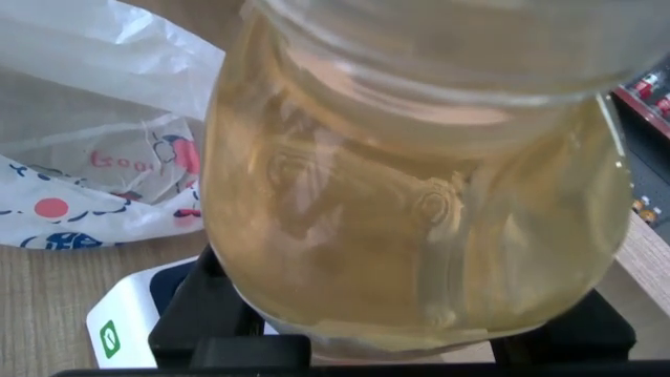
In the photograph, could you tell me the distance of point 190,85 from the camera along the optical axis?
0.358 m

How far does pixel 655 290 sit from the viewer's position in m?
0.215

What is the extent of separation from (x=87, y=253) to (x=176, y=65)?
205 mm

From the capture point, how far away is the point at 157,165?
0.325 m

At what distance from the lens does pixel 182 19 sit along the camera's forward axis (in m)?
0.578

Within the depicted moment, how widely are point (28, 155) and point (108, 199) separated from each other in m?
0.102

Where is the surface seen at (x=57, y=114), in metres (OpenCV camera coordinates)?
(-0.236, -0.062, 0.284)

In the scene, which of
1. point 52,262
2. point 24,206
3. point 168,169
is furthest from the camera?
point 168,169

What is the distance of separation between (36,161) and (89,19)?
13.7cm

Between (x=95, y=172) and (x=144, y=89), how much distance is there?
106 mm

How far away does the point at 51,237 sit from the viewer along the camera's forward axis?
204 mm

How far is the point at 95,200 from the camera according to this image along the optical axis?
0.665 ft

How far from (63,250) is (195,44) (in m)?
0.229

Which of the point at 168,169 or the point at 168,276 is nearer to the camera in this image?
the point at 168,276

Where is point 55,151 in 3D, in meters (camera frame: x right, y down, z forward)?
(-0.222, -0.029, 0.265)

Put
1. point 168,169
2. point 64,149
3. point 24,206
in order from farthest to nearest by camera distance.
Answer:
point 168,169, point 64,149, point 24,206

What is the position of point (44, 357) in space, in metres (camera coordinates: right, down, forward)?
(-0.160, 0.093, 0.185)

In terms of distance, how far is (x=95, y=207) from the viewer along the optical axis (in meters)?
0.202

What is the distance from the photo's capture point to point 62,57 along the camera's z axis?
28.7 cm

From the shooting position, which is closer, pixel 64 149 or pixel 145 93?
pixel 64 149

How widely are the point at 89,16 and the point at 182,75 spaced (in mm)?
87

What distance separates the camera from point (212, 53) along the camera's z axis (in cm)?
35.6

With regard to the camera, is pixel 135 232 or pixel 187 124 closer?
pixel 135 232
